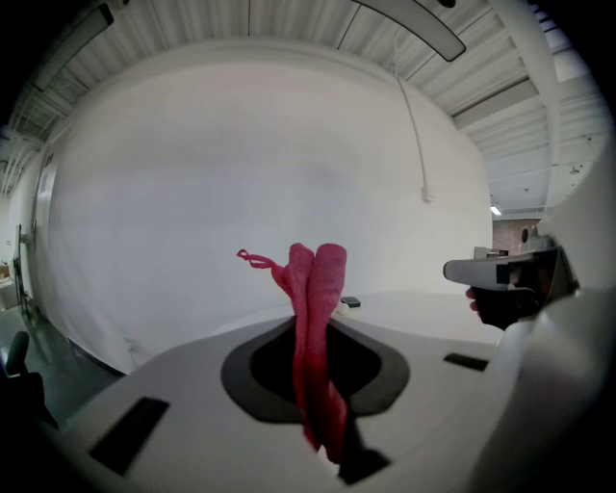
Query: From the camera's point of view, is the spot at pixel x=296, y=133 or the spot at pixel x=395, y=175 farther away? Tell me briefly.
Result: The spot at pixel x=395, y=175 is deeper.
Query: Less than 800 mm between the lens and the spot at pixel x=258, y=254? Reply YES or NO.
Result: YES
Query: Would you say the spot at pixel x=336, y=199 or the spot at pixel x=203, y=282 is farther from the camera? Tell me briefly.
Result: I'd go with the spot at pixel x=336, y=199.
